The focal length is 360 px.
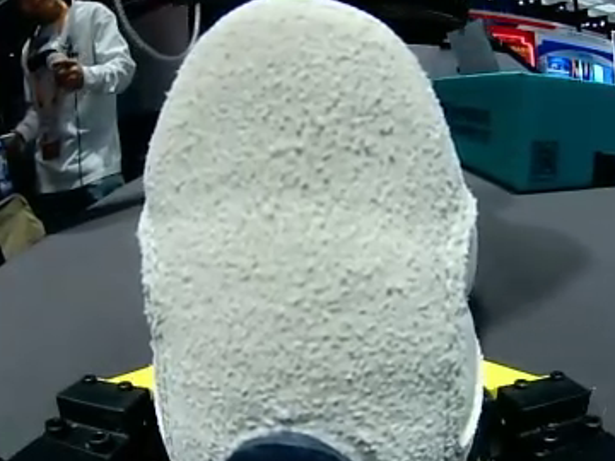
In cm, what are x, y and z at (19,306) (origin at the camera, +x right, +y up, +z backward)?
(-24.2, -6.3, -22.8)

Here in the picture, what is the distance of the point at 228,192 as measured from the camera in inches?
2.53

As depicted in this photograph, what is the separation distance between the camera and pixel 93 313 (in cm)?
21.8

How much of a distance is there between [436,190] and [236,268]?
0.126 ft

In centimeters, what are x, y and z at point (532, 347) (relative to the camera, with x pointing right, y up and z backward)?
(10.8, -5.7, -14.5)

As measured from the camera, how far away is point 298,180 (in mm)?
62

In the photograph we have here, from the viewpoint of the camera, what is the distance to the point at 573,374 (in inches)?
4.73

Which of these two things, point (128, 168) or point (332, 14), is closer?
point (332, 14)

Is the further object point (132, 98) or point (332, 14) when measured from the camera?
point (132, 98)

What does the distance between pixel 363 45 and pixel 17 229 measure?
2.137 metres

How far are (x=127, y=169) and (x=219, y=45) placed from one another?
9.351ft

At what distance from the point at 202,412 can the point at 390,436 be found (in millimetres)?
35

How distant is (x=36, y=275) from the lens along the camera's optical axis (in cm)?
28.5

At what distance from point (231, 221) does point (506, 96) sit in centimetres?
41.7

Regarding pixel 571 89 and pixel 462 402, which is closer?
pixel 462 402

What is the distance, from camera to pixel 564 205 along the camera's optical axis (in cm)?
31.8

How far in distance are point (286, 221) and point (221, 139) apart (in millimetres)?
20

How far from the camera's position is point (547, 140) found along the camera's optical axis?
0.342m

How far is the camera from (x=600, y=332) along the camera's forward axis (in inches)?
5.48

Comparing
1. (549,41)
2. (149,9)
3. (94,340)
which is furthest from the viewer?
(549,41)

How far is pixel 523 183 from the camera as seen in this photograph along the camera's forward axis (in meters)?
0.364

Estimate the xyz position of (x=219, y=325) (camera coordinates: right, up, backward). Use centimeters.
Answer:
(-1.6, -1.7, -6.1)

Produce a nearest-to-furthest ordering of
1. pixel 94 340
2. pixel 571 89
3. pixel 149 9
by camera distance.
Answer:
pixel 94 340
pixel 571 89
pixel 149 9
